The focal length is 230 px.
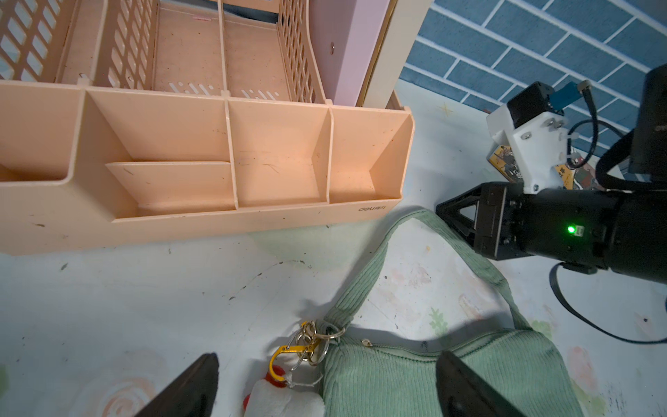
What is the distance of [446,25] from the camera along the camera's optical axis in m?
0.360

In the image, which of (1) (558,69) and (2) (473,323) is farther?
(1) (558,69)

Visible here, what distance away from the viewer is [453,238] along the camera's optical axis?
28.9cm

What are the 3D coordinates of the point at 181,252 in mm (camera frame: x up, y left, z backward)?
(-26, 127, -205)

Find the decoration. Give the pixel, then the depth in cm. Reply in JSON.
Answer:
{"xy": [285, 401], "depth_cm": 16.8}

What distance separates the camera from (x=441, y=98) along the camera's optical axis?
0.417 meters

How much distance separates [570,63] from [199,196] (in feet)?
1.910

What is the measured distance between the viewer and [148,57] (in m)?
0.260

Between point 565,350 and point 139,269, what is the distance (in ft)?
1.533

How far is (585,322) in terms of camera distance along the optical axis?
0.307 meters

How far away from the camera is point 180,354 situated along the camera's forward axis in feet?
0.582

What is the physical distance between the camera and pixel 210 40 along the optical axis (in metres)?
0.313

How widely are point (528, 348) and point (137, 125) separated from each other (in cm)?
39.2

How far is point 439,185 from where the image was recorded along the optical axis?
32.9 cm

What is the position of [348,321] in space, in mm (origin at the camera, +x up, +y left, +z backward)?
(-86, -20, -214)

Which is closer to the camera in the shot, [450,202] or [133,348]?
[133,348]

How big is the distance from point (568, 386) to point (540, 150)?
8.73 inches

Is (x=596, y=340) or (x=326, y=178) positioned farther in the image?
(x=596, y=340)
